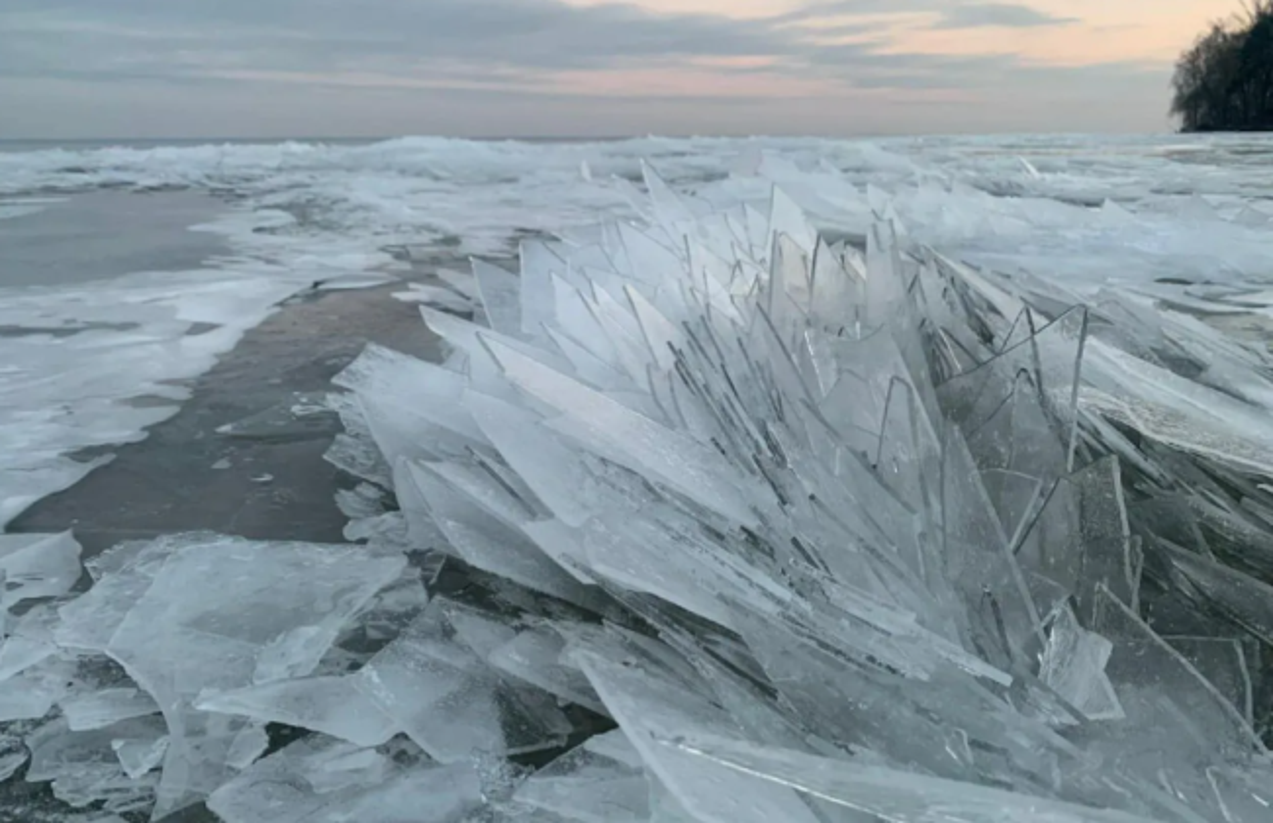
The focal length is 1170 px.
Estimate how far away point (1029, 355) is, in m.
1.650
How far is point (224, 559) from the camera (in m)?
1.589
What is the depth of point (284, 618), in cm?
150.6
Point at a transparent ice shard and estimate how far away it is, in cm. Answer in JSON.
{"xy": [235, 633], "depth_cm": 147.4}
